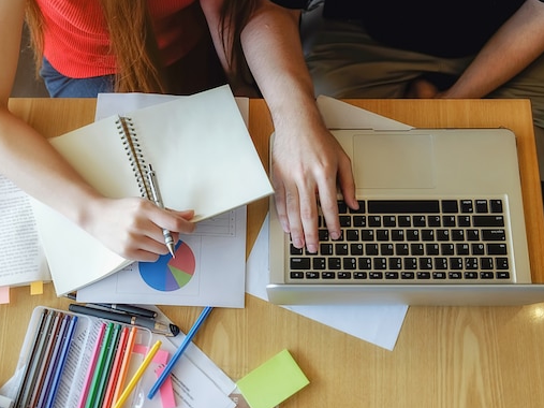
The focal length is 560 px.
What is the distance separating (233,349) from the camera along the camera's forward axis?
2.35 ft

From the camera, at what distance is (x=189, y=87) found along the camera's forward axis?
3.58ft

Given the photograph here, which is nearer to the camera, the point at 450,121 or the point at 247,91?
the point at 450,121

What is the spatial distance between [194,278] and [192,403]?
16cm

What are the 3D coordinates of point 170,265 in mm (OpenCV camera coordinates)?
(-136, 82, 739)

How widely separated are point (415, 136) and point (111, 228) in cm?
42

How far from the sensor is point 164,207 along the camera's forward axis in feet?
2.36

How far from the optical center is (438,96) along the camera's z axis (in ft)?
3.46

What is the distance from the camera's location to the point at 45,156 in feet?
2.42

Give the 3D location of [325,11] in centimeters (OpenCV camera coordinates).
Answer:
(10, -37, 108)

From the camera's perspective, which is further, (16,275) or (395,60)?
(395,60)

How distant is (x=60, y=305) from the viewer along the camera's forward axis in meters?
0.74

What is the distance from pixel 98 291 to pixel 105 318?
1.4 inches

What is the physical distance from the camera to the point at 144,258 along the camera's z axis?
0.71m

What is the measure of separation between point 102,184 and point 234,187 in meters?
0.18

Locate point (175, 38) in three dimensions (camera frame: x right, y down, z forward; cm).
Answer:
(-17, -30, 100)

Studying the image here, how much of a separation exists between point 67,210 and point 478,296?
520 mm

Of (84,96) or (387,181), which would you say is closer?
(387,181)

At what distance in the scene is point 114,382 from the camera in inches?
27.5

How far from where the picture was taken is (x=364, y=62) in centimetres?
107

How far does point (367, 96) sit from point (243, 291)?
0.50 metres
